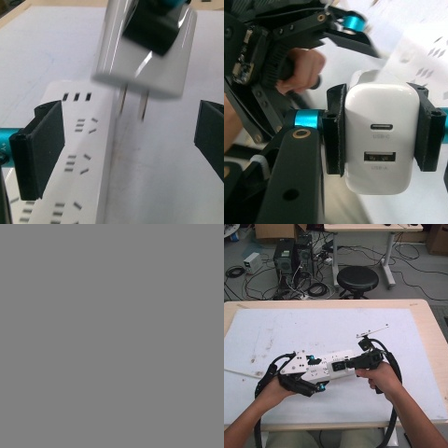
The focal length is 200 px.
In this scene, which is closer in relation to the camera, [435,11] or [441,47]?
[441,47]

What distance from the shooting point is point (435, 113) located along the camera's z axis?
0.079 meters

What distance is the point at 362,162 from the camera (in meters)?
0.096

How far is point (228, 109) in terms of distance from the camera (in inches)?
12.26

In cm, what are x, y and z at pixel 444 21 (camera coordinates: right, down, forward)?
(13.8, -11.4, 24.2)

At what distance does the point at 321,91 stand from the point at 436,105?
25.8 cm

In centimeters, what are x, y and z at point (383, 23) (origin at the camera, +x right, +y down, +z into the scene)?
(8.0, -14.9, 33.6)

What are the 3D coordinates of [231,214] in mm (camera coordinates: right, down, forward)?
(-26, 25, 53)

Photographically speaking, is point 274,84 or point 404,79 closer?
point 274,84

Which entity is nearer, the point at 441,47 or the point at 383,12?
the point at 441,47

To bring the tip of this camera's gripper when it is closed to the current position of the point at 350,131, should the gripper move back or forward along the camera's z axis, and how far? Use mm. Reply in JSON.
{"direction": "back", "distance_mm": 19}

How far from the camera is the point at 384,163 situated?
0.094 metres

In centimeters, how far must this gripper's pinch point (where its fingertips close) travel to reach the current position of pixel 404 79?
13.1

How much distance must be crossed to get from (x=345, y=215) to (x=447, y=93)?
1.087ft

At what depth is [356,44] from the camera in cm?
13.9

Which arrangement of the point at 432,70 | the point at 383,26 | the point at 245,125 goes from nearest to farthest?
the point at 245,125 → the point at 432,70 → the point at 383,26

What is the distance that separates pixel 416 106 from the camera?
0.280 feet

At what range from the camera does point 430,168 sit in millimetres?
87

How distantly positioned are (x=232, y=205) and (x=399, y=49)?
0.785 ft

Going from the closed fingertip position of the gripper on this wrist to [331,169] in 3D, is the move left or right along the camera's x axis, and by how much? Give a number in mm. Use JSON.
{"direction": "left", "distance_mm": 24}

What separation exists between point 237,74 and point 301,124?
0.108 metres

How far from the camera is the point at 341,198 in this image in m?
0.426

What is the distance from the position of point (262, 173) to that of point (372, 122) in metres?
0.047

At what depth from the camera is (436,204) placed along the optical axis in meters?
0.180

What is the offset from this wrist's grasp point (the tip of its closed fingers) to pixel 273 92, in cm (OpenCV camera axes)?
(-7.1, -2.2, 5.7)

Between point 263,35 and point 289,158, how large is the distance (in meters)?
0.129

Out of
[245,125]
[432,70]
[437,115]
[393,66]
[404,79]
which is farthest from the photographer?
[393,66]
